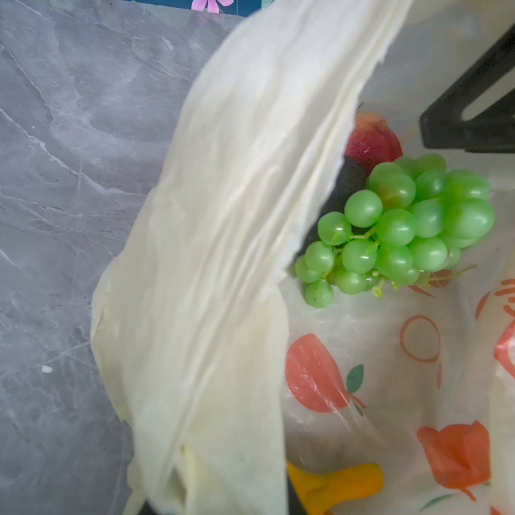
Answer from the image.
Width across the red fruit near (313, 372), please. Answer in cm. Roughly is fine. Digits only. 4
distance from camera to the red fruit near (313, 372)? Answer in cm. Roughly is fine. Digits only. 18
